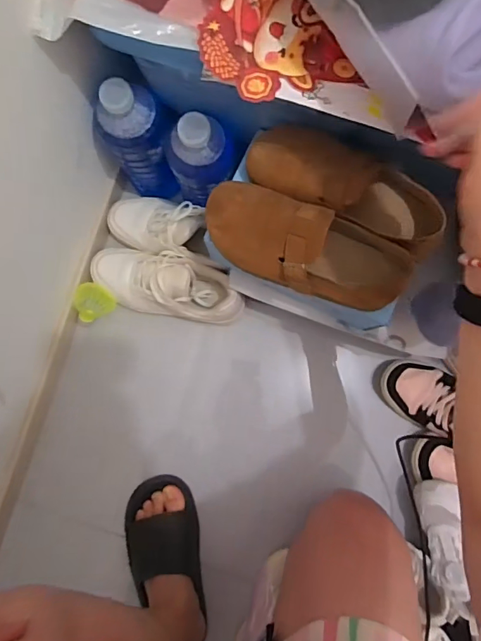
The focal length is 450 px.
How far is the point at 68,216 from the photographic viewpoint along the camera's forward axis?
0.662 m

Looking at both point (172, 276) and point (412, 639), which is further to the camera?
point (172, 276)

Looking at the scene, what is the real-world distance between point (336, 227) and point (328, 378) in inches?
29.78

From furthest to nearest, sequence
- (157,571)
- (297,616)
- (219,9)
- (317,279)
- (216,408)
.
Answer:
(216,408)
(157,571)
(297,616)
(317,279)
(219,9)

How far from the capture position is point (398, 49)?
329mm

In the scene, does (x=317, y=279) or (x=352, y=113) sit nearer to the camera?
(x=352, y=113)

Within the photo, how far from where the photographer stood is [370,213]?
1.858 ft

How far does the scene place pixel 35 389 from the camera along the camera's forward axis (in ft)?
2.339

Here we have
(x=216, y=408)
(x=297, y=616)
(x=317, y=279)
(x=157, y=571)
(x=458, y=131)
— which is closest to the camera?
(x=458, y=131)

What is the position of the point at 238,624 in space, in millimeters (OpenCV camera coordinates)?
(-4, 485, 712)

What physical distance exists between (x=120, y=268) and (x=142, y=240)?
6.0 centimetres

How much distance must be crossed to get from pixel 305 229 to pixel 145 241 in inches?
13.53

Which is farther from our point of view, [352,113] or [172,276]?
[172,276]

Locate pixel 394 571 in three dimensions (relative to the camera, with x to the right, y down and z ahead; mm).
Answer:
(197, 322, 572)

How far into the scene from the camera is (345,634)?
525 mm

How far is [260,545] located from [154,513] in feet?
0.607

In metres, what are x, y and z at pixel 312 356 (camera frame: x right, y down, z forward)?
(0.198, 0.098, 1.219)

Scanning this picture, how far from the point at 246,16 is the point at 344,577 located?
2.123 ft

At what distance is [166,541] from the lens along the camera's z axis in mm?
708

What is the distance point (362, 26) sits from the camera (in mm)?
341

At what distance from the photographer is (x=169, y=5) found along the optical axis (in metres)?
0.450

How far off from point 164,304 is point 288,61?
0.390 m

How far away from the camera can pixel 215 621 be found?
0.717 metres
